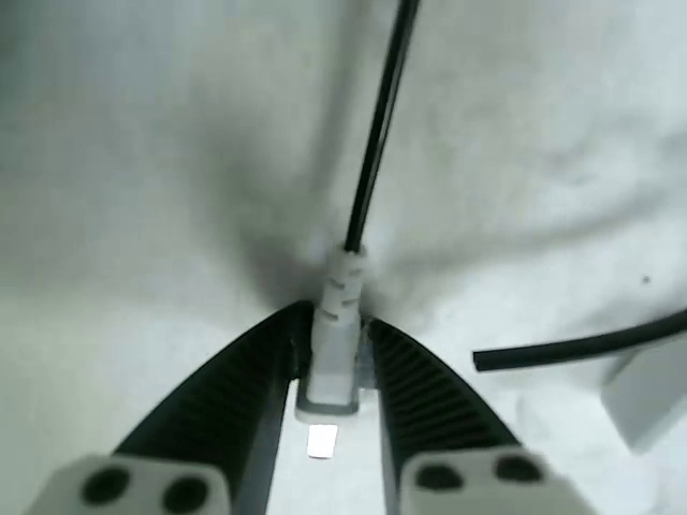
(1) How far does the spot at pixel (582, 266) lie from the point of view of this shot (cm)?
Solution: 13.1 cm
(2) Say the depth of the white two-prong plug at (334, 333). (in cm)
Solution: 12.0 cm
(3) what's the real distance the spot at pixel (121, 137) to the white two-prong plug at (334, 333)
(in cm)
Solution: 6.8 cm
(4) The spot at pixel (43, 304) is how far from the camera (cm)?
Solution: 13.1 cm
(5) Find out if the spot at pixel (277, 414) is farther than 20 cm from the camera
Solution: no
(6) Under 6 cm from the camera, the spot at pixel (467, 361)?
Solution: no
